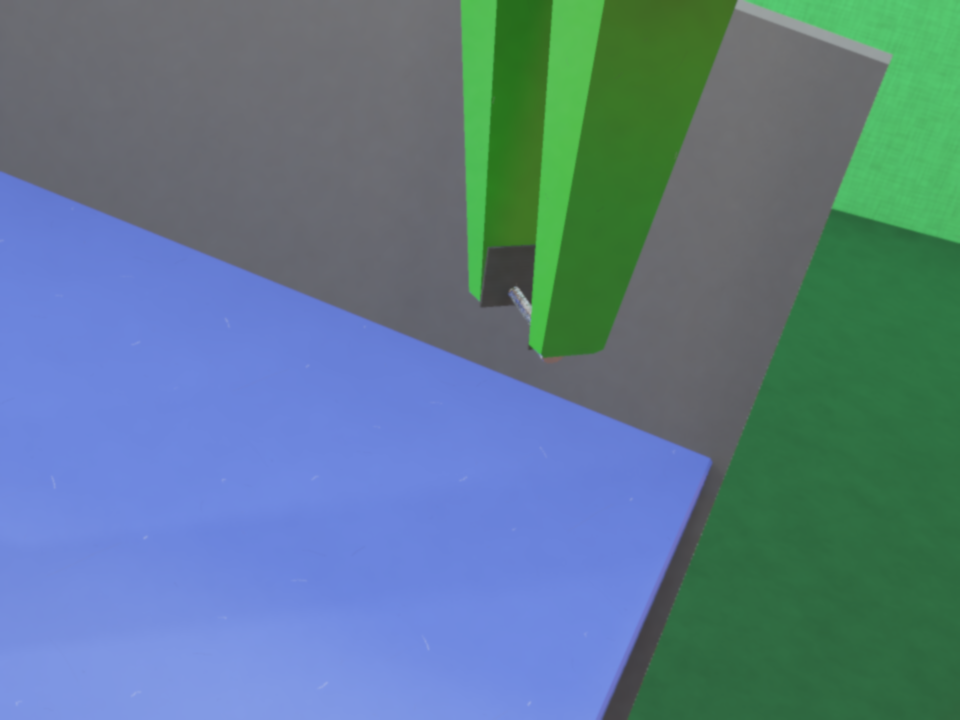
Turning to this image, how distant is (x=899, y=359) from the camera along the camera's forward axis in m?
3.408

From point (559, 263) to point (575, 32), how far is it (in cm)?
5.2

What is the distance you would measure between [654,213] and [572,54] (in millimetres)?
44

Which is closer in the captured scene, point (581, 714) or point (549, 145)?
point (549, 145)

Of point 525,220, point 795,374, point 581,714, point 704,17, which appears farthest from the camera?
point 795,374

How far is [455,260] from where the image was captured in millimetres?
1130

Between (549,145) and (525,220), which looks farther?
(525,220)

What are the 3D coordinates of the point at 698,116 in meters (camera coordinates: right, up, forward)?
(0.124, 0.139, 1.044)

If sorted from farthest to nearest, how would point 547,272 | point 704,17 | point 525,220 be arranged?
point 525,220
point 547,272
point 704,17

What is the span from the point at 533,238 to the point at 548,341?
1.42 inches

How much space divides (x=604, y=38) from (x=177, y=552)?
59.4 centimetres

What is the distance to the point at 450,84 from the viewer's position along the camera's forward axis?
1.083 meters

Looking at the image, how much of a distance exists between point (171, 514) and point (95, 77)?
34.6 centimetres

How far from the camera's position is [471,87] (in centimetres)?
42.9

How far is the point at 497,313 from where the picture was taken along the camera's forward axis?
3.728 feet

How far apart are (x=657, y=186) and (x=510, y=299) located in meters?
0.058

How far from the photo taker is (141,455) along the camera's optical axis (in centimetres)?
97.9

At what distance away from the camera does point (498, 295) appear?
0.443m

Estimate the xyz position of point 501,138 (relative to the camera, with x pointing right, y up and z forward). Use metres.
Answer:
(0.005, 0.052, 0.426)

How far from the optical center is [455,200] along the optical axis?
1113 mm

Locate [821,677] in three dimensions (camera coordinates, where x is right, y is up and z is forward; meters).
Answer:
(0.466, -0.433, 2.499)

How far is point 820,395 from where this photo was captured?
10.507 ft

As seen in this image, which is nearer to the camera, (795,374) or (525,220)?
(525,220)
